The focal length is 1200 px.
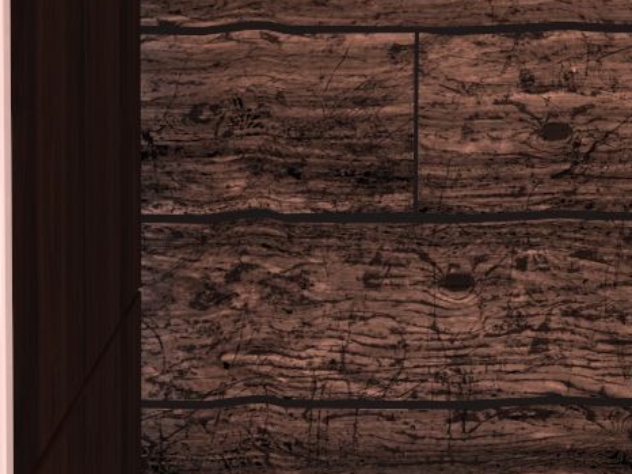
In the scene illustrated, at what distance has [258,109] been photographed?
48.3 inches

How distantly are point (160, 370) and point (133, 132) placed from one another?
406 mm

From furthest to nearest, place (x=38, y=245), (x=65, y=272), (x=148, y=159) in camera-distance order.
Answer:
(x=148, y=159) → (x=65, y=272) → (x=38, y=245)

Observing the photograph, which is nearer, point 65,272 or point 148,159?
point 65,272

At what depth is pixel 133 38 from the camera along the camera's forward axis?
89cm

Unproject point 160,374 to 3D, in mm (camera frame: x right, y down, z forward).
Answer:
(-160, 141, 1233)

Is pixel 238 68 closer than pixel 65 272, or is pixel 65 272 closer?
pixel 65 272

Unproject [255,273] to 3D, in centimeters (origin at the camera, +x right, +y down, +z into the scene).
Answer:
(-6, 4, 123)

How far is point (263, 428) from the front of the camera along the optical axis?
1.25m

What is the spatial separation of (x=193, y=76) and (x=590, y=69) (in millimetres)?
406

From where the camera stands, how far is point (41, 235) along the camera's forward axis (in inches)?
14.8

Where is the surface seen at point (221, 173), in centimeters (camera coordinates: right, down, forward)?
(-10, -7, 123)

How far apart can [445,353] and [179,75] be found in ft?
1.30

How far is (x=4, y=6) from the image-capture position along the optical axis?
29cm

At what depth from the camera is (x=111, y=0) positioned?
0.68m

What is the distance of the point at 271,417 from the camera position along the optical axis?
1.25 metres

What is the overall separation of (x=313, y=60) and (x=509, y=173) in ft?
0.76

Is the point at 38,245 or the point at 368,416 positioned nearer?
the point at 38,245

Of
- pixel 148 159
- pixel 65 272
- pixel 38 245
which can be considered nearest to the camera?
pixel 38 245

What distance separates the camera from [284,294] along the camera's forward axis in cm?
124

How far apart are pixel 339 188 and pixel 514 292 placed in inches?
8.3

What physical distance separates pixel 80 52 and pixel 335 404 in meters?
0.80

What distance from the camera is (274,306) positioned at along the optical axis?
48.7 inches
